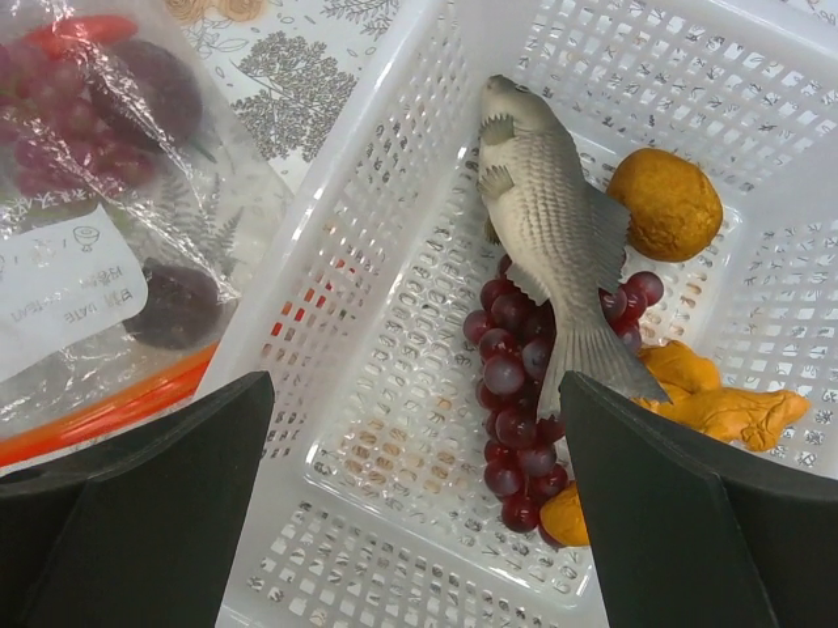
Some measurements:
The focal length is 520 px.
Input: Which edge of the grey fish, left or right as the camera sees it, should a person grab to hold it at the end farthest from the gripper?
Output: right
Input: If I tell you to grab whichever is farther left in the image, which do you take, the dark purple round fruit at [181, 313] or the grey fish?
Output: the dark purple round fruit
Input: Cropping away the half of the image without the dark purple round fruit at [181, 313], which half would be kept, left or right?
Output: left
